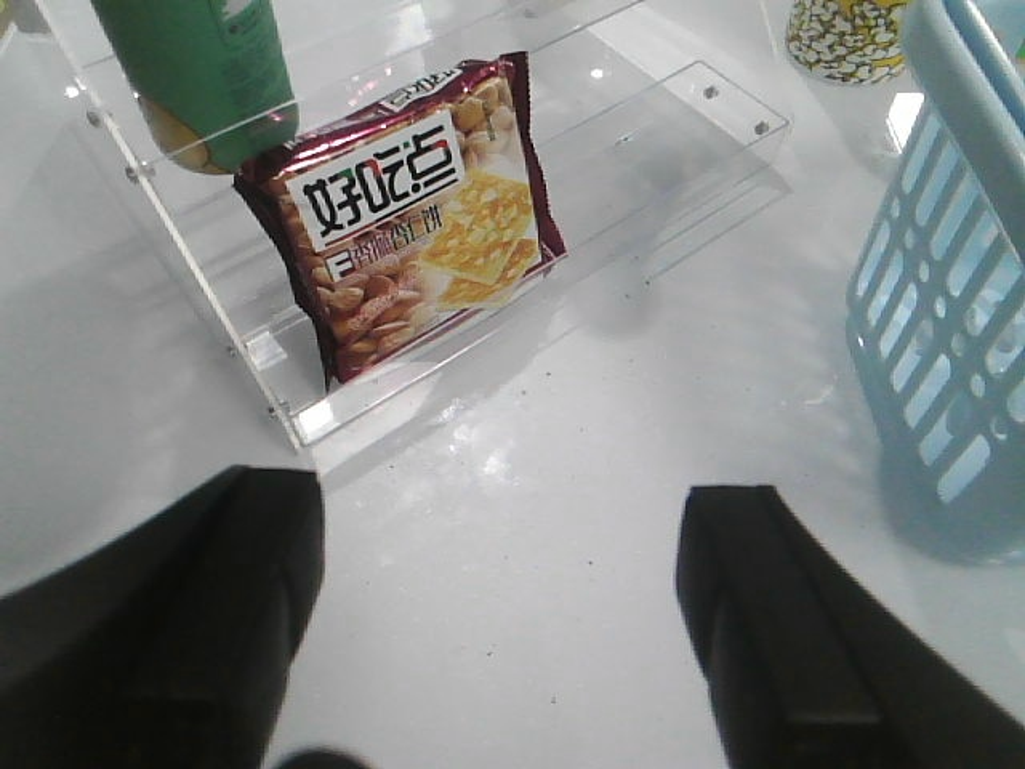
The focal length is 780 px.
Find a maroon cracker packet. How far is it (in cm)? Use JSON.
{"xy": [404, 215], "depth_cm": 35.3}
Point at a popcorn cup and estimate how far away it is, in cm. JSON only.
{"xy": [844, 40], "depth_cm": 52.2}
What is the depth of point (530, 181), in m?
0.393
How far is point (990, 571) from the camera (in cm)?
35.5
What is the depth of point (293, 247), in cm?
33.5
